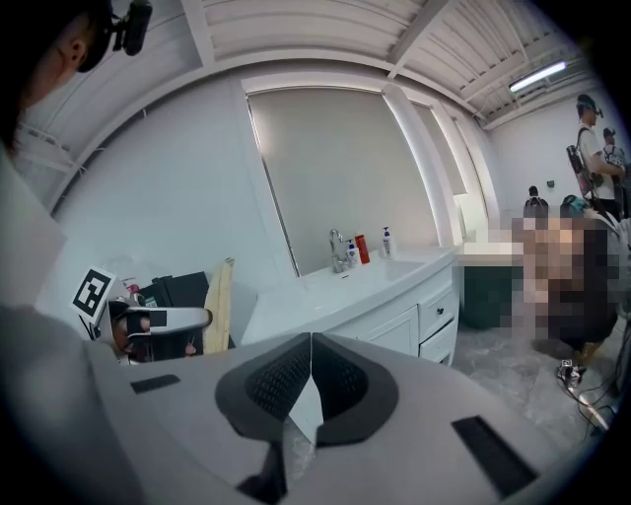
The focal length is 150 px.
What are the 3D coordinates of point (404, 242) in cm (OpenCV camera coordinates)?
(83.3, -11.4, 126.4)

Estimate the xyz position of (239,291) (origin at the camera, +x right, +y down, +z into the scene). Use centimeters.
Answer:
(-47.1, 22.9, 85.0)

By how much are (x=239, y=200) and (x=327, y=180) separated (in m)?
0.67

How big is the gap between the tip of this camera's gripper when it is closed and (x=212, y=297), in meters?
0.15

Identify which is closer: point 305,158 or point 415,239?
point 305,158

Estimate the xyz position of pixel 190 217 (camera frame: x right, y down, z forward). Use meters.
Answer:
(-0.790, -0.235, 0.771)

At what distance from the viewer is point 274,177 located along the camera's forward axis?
100.4cm

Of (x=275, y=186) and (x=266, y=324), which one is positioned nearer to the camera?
(x=266, y=324)

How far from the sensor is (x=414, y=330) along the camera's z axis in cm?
54.5

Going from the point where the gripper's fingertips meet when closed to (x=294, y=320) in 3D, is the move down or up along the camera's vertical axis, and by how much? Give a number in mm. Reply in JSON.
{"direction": "down", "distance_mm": 163}

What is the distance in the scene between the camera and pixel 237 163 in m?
0.81

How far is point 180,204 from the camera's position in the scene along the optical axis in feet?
2.46

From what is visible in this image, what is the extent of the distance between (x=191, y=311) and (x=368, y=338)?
0.54 meters

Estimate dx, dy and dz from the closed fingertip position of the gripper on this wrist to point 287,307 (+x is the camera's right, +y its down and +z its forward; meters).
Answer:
(-0.108, 0.165, 0.483)

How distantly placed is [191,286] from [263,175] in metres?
0.79

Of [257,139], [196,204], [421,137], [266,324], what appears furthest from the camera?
[421,137]

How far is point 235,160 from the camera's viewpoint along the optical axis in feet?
2.66

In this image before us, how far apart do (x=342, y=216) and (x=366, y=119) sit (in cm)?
108.5

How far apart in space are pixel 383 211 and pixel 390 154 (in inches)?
24.60

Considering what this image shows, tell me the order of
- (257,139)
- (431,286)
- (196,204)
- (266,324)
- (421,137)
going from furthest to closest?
1. (421,137)
2. (257,139)
3. (196,204)
4. (431,286)
5. (266,324)

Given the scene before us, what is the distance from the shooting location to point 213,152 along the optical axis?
2.539 ft

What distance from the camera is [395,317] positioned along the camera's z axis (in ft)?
1.69

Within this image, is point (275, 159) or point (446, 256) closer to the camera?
point (446, 256)

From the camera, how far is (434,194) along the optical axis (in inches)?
49.77

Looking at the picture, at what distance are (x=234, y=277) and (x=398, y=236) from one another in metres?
1.35

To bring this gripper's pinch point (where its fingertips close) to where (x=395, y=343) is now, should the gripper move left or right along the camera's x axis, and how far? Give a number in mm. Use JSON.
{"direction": "right", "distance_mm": 343}

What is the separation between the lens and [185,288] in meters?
0.64
